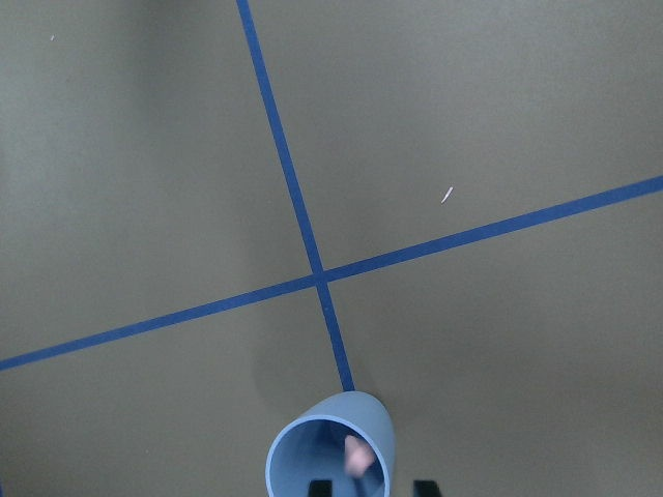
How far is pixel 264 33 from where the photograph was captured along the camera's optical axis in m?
0.426

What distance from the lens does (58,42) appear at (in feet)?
1.599

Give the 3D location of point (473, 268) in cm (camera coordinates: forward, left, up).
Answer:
(37.6, -11.1, -1.7)

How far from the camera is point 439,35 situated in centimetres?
38.4

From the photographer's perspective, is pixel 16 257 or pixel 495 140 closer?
pixel 495 140

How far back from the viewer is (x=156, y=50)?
1.494 ft

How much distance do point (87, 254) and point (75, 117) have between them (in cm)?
13.8

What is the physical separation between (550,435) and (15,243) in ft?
1.760

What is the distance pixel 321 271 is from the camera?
410mm

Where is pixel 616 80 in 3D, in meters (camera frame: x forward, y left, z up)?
(0.349, -0.208, 0.122)

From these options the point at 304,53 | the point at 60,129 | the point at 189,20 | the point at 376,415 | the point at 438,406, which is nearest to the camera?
the point at 376,415

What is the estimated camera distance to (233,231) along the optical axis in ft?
1.419

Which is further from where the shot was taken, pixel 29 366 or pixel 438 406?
pixel 29 366

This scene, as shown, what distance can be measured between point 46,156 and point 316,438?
38.8 cm

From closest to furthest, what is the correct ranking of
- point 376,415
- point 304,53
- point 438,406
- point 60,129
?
point 376,415 → point 438,406 → point 304,53 → point 60,129

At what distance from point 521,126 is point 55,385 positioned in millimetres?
501

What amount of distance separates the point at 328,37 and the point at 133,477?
0.447 meters

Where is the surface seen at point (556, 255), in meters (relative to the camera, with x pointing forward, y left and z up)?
(0.359, -0.168, -0.006)

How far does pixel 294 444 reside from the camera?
347 mm

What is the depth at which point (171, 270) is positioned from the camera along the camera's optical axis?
1.475 feet

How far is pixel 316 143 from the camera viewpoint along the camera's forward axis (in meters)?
0.411

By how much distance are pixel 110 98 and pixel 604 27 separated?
1.427 ft

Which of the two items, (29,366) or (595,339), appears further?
(29,366)
